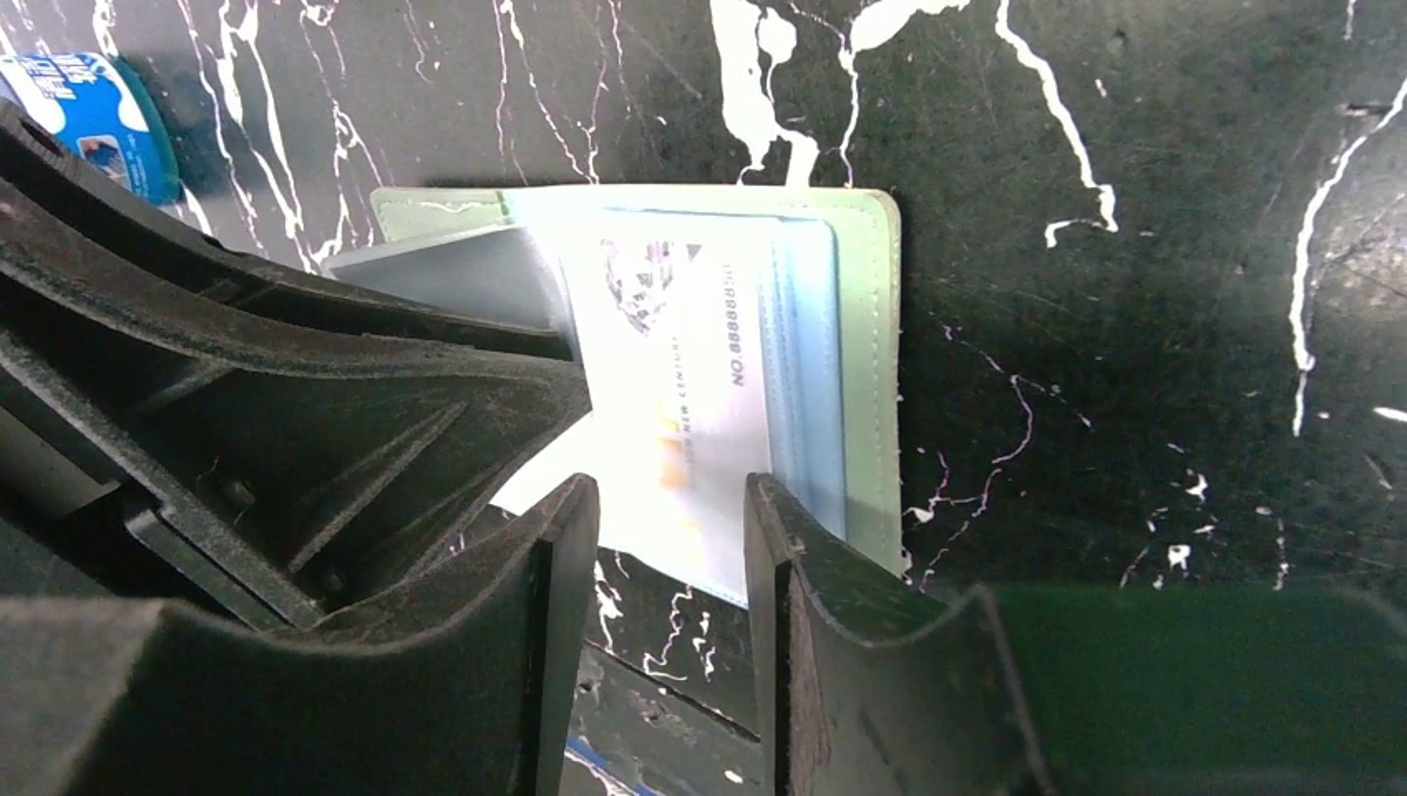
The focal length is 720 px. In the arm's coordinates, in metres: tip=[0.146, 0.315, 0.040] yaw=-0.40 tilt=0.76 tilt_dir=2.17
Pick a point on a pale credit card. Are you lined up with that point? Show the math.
Pale credit card: at (661, 269)
Spot straight below the gripper: (722, 451)
Gap right in the picture ≈ -0.018 m
Gap up in the picture ≈ 0.039 m
Picture right, in the arm's axes = (cos(yaw), sin(yaw)) = (cos(-0.40), sin(-0.40)) = (0.921, -0.389)
Picture up, in the arm's axes = (-sin(yaw), cos(yaw)) = (0.389, 0.921)
Move = gap right × picture right + gap up × picture up = -0.018 × (0.921, -0.389) + 0.039 × (0.389, 0.921) = (-0.001, 0.043) m
Target = tip + move = (0.146, 0.315) + (-0.001, 0.043) = (0.145, 0.358) m
Distance to move = √((-0.001)² + 0.043²) = 0.043 m
Lined up (within 0.02 m)? 0.043 ≥ 0.02, so no
